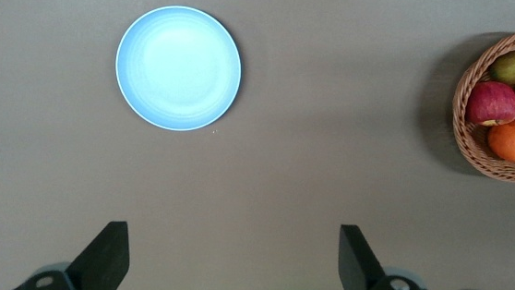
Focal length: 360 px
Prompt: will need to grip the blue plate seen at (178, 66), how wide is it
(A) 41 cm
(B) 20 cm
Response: B

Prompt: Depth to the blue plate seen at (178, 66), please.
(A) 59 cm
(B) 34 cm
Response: A

